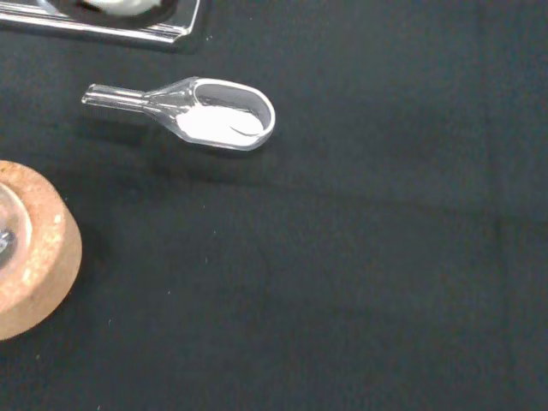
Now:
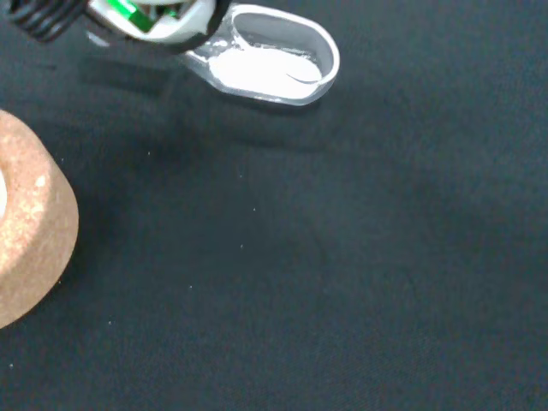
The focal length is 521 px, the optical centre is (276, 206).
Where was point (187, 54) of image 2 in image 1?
[159, 113]
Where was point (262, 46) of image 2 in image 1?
[217, 106]
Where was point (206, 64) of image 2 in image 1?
[174, 120]
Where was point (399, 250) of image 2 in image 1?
[321, 258]
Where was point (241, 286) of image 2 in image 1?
[206, 289]
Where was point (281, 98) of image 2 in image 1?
[232, 146]
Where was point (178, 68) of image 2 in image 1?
[153, 124]
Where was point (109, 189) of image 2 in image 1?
[103, 221]
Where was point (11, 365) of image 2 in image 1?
[38, 356]
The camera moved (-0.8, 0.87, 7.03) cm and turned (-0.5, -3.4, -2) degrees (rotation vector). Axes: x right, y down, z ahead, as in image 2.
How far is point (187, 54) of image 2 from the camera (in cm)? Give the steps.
Match in image 1: (159, 113)
Lens distortion: small
Without the rotation = (159, 113) rotated by (0.5, 3.4, 2) degrees = (194, 106)
Shift in y = 106 - 54 = 52 px
Pixels from centre = 106 - 206 = -100 px
Depth = (focal length * move down - pixels from centre * move ahead) / shift = (521 * 0.87 - (-100) * 7.03) / 52 = (453.27 - (-703)) / 52 = 1156.27 / 52 = 22.2 cm
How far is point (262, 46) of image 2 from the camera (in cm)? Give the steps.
Match in image 1: (217, 106)
Lens distortion: small
Without the rotation = (217, 106) rotated by (0.5, 3.4, 2) degrees = (252, 100)
Shift in y = 100 - 46 = 54 px
Pixels from centre = 100 - 206 = -106 px
Depth = (focal length * move down - pixels from centre * move ahead) / shift = (521 * 0.87 - (-106) * 7.03) / 54 = (453.27 - (-745.18)) / 54 = 1198.45 / 54 = 22.2 cm
